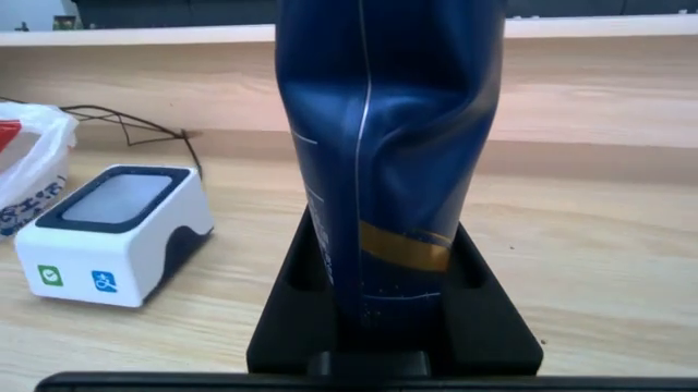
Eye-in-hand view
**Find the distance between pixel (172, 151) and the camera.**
Approximately 55.5 cm.

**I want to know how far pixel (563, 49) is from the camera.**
Roughly 46.4 cm.

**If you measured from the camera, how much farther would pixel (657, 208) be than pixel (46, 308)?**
Roughly 9.2 cm.

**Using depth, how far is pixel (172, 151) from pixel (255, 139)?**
About 12.7 cm apart.

